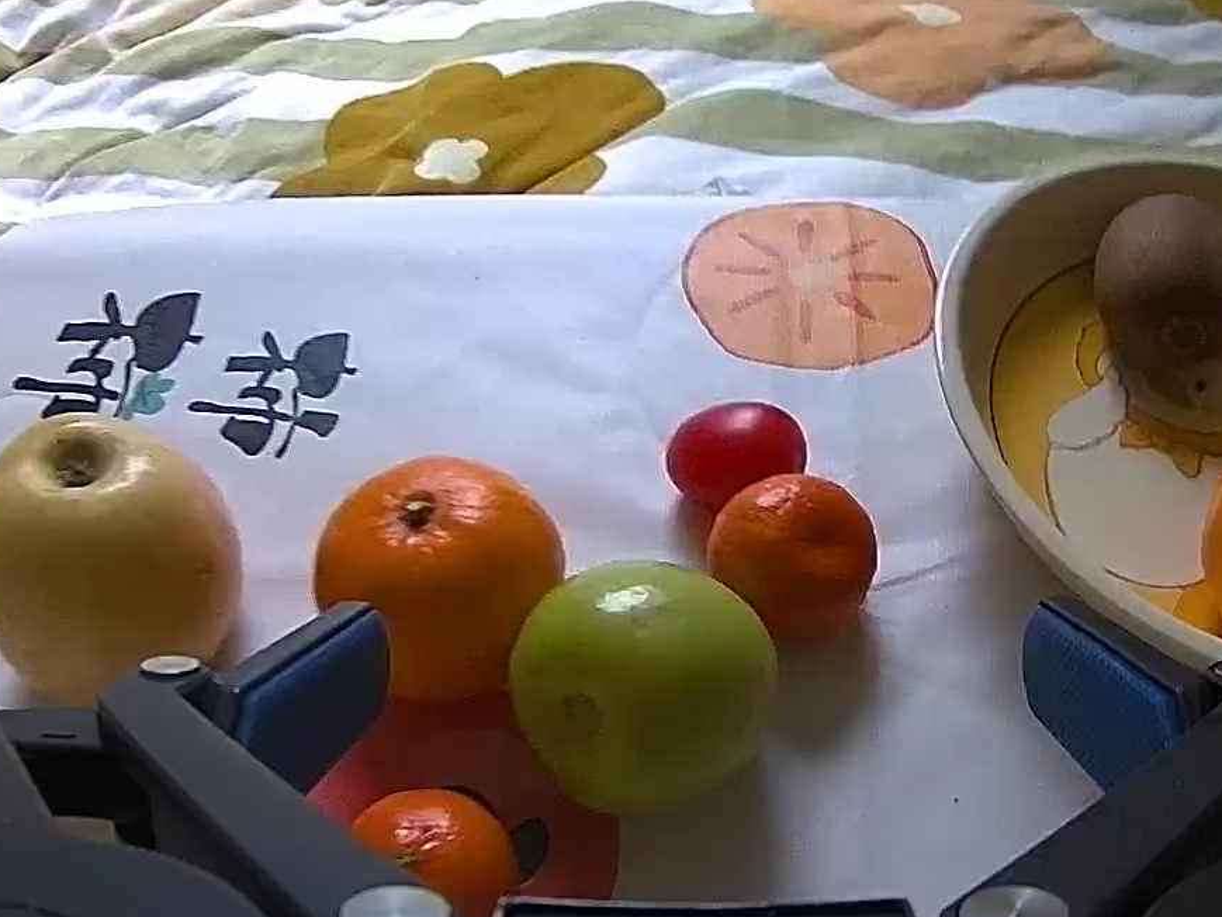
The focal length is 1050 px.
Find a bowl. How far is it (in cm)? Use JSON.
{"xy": [1023, 355], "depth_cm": 30.4}
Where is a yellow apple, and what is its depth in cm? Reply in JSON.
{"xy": [101, 552], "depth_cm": 20.7}
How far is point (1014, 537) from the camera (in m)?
0.268
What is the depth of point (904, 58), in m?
0.789
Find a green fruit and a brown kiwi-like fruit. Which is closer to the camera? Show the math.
Green fruit: pixel (640, 665), depth: about 19.6 cm
Brown kiwi-like fruit: pixel (1172, 284), depth: about 28.3 cm
Depths: 19.6 < 28.3
Answer: green fruit
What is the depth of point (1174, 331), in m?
0.281
